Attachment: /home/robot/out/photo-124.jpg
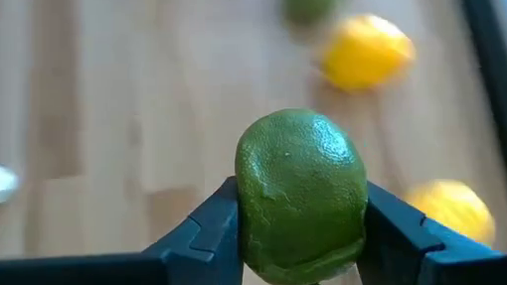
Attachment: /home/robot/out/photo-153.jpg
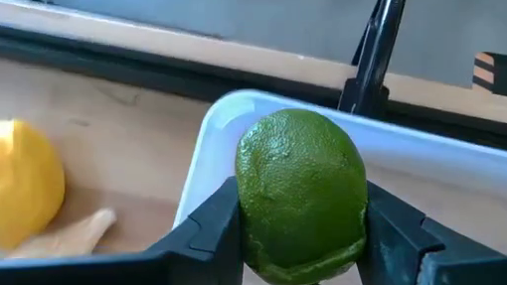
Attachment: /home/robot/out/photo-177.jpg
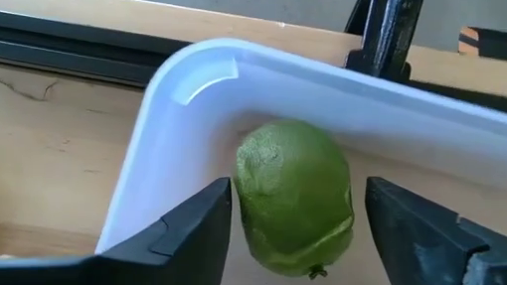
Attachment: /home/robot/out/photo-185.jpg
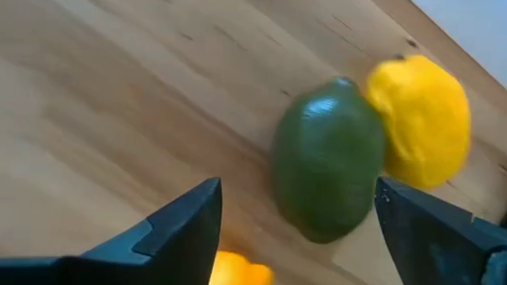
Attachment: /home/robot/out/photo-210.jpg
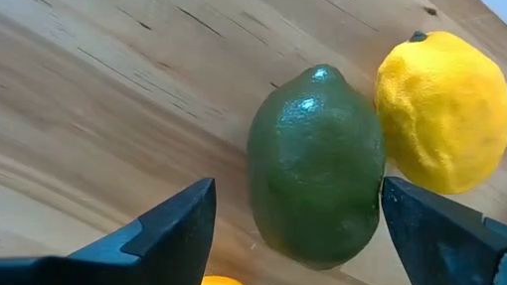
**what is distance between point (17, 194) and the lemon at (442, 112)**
0.166 m.

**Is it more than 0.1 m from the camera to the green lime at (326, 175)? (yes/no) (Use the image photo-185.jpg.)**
Yes.

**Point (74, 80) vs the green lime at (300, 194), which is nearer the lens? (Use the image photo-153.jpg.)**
The green lime at (300, 194).

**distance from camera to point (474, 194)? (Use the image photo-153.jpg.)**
0.173 m.

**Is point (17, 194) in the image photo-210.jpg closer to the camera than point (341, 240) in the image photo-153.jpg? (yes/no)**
No.

